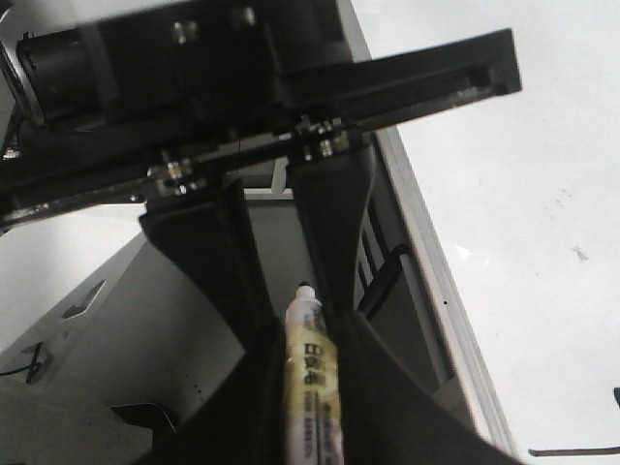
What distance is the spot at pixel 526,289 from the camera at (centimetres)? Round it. 31 centimetres
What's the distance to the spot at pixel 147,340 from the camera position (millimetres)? 935 millimetres
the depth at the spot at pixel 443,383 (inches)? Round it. 13 inches
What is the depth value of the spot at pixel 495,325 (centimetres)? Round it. 31 centimetres
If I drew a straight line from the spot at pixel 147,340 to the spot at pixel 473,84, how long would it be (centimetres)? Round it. 92 centimetres
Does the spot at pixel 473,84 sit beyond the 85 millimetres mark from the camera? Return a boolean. true
